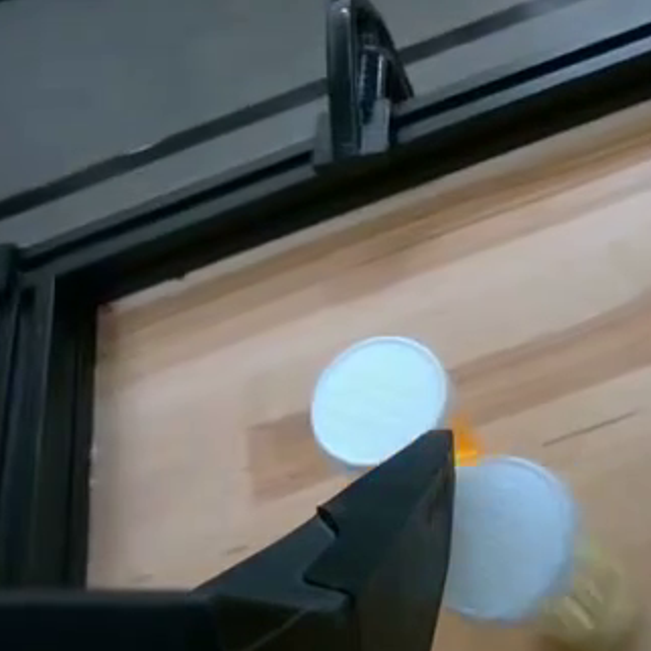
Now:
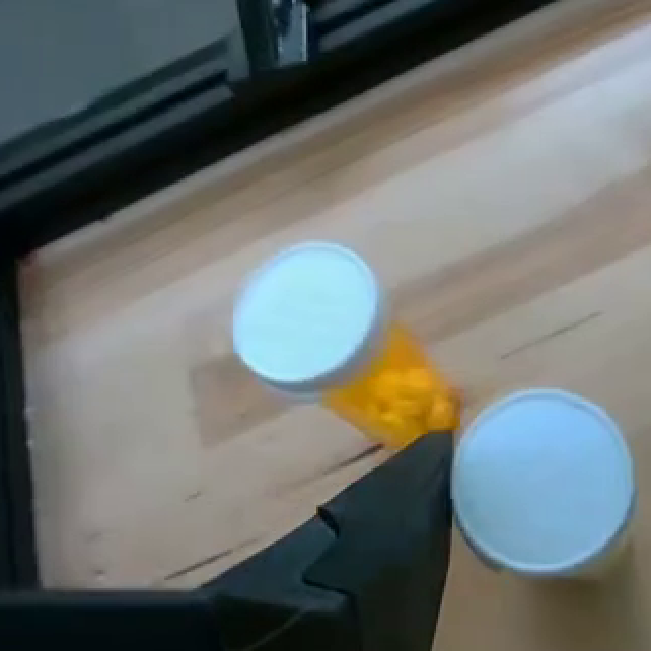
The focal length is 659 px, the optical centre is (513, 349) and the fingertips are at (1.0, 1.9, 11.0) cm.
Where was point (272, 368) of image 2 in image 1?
[345, 451]
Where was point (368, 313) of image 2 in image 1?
[437, 407]
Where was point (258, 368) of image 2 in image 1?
[332, 449]
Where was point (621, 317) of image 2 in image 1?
out of view
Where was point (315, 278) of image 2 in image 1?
[388, 370]
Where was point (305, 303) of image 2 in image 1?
[378, 392]
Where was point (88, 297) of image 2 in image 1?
[158, 348]
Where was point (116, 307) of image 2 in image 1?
[184, 361]
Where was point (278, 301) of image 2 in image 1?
[353, 389]
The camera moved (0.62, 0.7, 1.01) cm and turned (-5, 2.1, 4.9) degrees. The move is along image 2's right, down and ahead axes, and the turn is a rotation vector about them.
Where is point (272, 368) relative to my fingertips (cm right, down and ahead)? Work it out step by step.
Same point in image 1: (345, 451)
Lens distortion: small
Corrected for the turn = (345, 451) rotated by (5, -2.1, -4.9) degrees = (328, 408)
Shift in x = 328 - 272 = 56 px
Pixels from centre = 328 - 513 = -185 px
Depth = (focal length * move right - pixels from centre * move ahead) / shift = (659 * 0.62 - (-185) * 1.01) / 56 = (408.58 - (-186.85)) / 56 = 595.43 / 56 = 10.6 cm
Right of the camera = (x - centre x) * depth / focal length = (272 - 513) * 10.6 / 659 = -3.9 cm
Down from the camera = (y - centre y) * depth / focal length = (368 - 349) * 10.6 / 659 = 0.3 cm
From the fingertips = (right, down, depth) - fingertips = (-3.9, 0.3, 10.6) - (1.0, 1.9, 11.0) = (-4.9, -1.6, -0.4) cm
Is that point where the fingertips would close? maybe
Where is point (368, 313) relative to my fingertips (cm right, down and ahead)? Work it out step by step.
Same point in image 1: (437, 407)
Lens distortion: small
Corrected for the turn = (437, 407) rotated by (5, -2.1, -4.9) degrees = (416, 357)
Shift in x = 416 - 368 = 48 px
Pixels from centre = 416 - 513 = -97 px
Depth = (focal length * move right - pixels from centre * move ahead) / shift = (659 * 0.62 - (-97) * 1.01) / 48 = (408.58 - (-97.97)) / 48 = 506.55 / 48 = 10.6 cm
Right of the camera = (x - centre x) * depth / focal length = (368 - 513) * 10.6 / 659 = -2.3 cm
Down from the camera = (y - centre y) * depth / focal length = (313 - 349) * 10.6 / 659 = -0.6 cm
From the fingertips = (right, down, depth) - fingertips = (-2.3, -0.6, 10.6) - (1.0, 1.9, 11.0) = (-3.3, -2.5, -0.4) cm
Is that point where the fingertips would close? no
